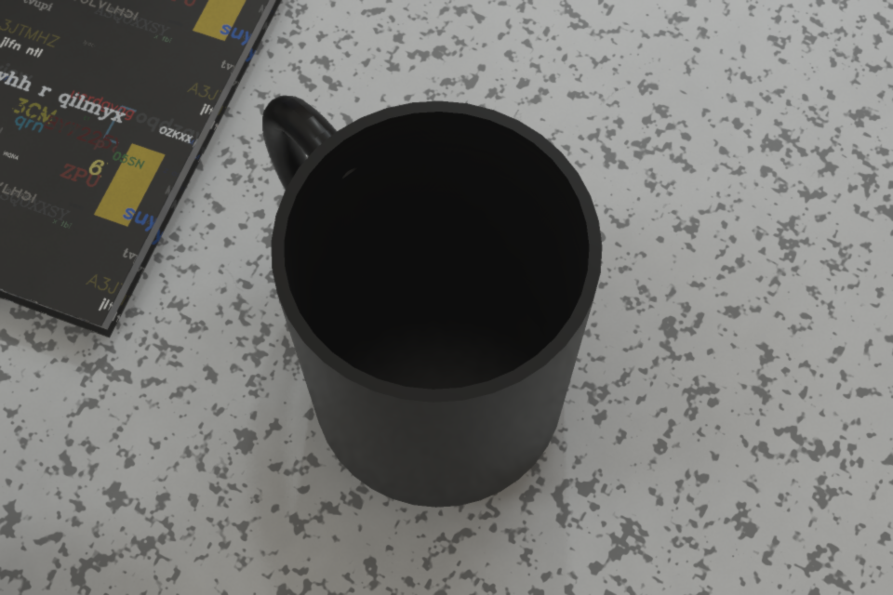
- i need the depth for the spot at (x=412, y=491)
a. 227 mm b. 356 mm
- b
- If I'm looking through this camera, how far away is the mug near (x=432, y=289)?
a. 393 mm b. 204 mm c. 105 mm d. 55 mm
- a
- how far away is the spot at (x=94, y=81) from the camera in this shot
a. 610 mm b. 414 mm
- b
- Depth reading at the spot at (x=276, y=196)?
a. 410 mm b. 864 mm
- a
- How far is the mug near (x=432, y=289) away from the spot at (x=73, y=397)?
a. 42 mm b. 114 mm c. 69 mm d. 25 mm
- b
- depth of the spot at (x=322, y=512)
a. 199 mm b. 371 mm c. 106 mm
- b
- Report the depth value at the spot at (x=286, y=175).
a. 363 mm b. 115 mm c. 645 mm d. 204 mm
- a
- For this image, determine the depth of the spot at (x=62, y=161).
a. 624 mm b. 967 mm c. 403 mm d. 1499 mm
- c
